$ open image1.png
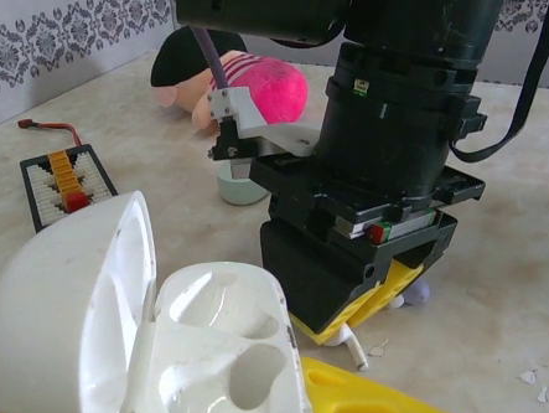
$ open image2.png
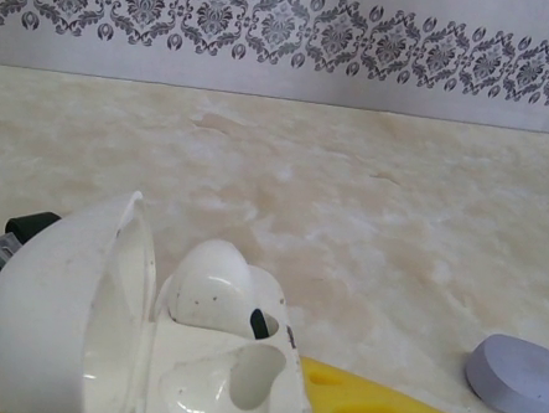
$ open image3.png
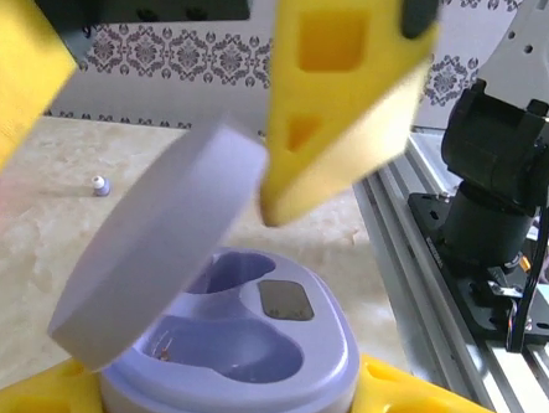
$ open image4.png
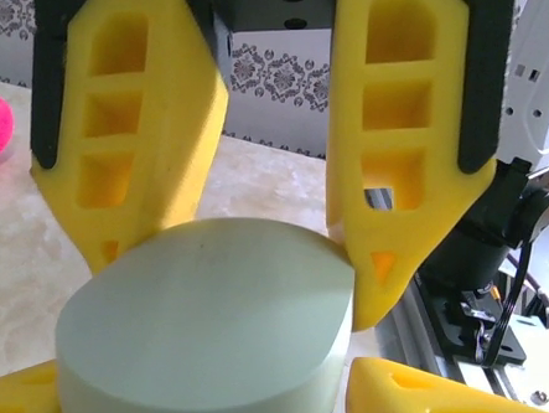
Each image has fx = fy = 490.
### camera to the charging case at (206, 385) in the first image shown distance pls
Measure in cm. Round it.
6

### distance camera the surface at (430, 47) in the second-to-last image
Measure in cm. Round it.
8

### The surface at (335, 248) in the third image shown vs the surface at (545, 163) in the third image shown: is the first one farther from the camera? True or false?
true

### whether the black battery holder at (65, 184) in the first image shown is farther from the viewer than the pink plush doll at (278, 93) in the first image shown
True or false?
false

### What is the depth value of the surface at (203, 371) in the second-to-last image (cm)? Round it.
6

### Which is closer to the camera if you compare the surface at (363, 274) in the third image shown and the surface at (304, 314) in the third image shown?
surface at (304, 314) in the third image shown

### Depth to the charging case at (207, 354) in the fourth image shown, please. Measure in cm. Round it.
6

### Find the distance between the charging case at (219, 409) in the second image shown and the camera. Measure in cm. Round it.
6

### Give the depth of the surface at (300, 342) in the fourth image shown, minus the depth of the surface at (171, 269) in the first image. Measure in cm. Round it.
-26

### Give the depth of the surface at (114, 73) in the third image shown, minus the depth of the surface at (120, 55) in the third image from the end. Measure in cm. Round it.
26

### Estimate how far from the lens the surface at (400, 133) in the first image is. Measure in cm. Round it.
20

